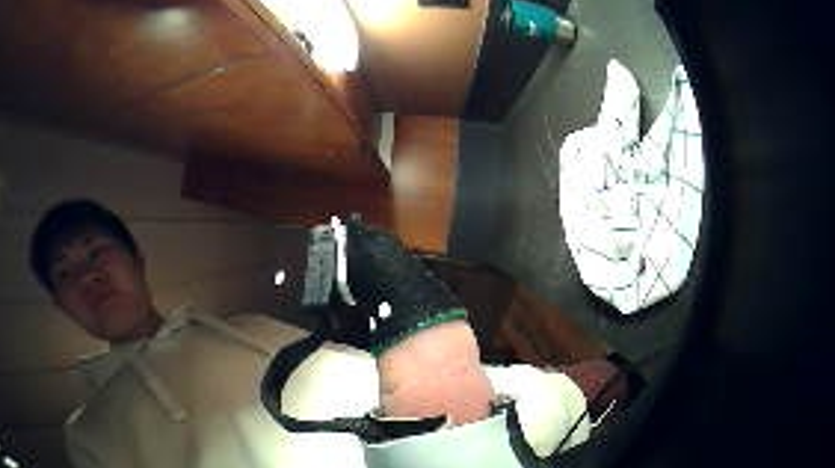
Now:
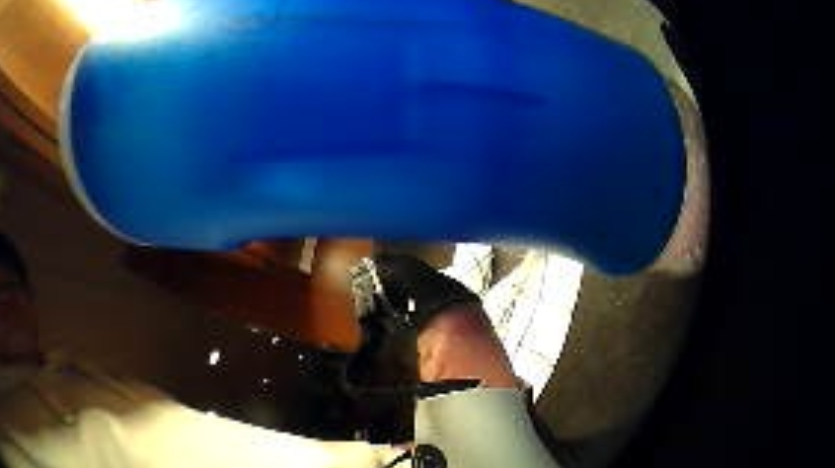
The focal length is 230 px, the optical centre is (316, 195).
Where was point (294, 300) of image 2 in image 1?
[376, 202]
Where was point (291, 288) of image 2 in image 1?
[372, 191]
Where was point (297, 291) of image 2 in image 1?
[377, 193]
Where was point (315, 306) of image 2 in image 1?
[397, 207]
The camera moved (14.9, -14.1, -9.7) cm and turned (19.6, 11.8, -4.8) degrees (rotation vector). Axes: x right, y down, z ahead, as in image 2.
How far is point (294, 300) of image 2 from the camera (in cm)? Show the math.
Same point in image 1: (376, 202)
Lens distortion: small
Without the rotation = (376, 202) rotated by (-19.6, -11.8, 4.8) degrees = (325, 287)
Parallax in x = 325 - 294 = 31 px
Pixels from centre = 325 - 316 = 9 px
Depth = (focal length × move right - pixels from centre × move ahead) / parallax = (230 × 14.9 - 9 × (-9.7)) / 31 = (3427 - (-87.3)) / 31 = 3514.3 / 31 = 113.4 cm
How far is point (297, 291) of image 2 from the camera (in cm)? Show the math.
Same point in image 1: (377, 193)
Lens distortion: small
Without the rotation = (377, 193) rotated by (-19.6, -11.8, 4.8) degrees = (327, 277)
Parallax in x = 327 - 297 = 30 px
Pixels from centre = 327 - 316 = 11 px
Depth = (focal length × move right - pixels from centre × move ahead) / parallax = (230 × 14.9 - 11 × (-9.7)) / 30 = (3427 - (-106.7)) / 30 = 3533.7 / 30 = 117.8 cm
